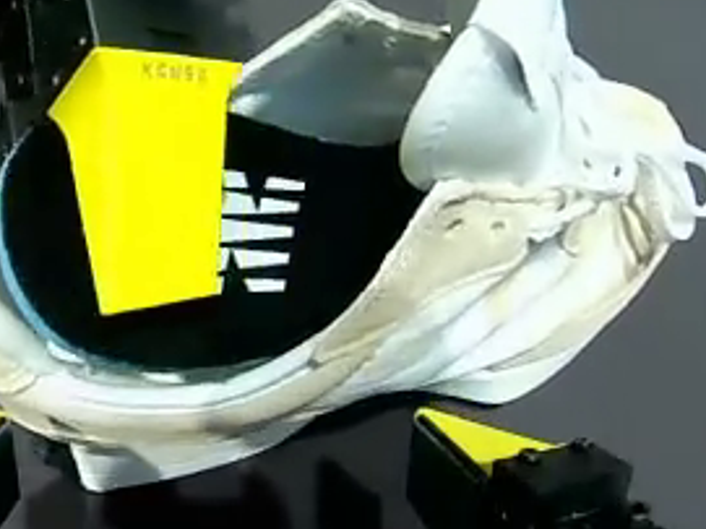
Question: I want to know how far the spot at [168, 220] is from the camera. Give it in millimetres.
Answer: 80

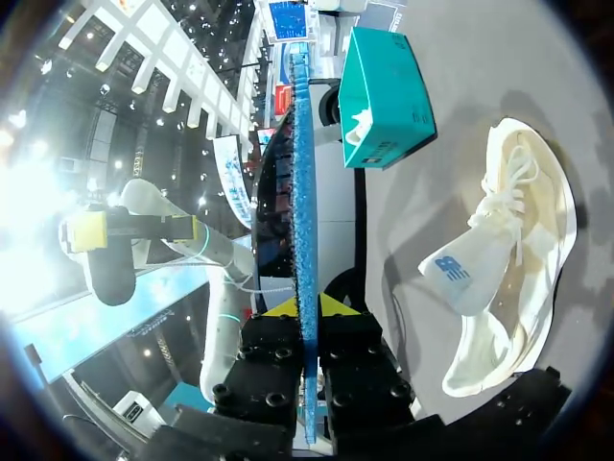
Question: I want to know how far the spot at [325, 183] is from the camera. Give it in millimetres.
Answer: 2636

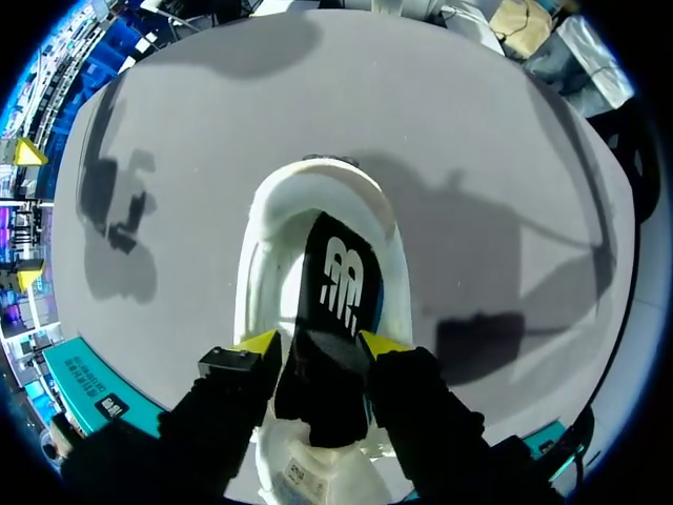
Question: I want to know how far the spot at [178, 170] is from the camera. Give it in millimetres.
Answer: 186

